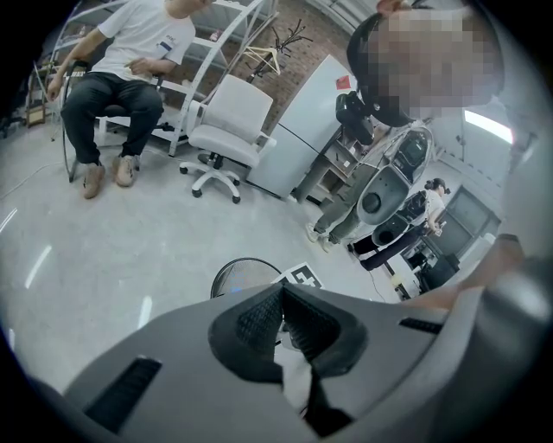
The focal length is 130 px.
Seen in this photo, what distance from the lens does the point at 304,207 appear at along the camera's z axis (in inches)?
72.21

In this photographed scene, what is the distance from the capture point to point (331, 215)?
1180 millimetres

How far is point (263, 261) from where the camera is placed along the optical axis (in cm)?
38.6

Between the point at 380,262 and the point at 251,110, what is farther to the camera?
the point at 380,262

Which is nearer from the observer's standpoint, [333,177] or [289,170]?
[289,170]

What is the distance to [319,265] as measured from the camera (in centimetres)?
100.6

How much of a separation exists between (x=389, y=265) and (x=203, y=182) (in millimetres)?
3458

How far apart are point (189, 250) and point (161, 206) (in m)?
0.321

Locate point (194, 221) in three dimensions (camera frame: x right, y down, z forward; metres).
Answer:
(-0.465, 0.009, 0.651)

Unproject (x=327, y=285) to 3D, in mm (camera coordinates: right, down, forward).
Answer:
(350, 482, 875)

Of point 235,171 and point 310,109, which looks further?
point 235,171

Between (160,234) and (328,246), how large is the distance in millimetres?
1329

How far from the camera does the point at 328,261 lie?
1129mm

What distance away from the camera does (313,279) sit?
0.712ft

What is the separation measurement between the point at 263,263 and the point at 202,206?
24.25 inches

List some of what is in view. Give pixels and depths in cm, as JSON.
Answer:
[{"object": "white office chair", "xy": [226, 121], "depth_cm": 85.0}, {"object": "white cabinet", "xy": [312, 121], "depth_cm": 101.4}]

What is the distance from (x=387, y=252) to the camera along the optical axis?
1.390m

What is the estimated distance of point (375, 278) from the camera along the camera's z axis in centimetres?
149.8
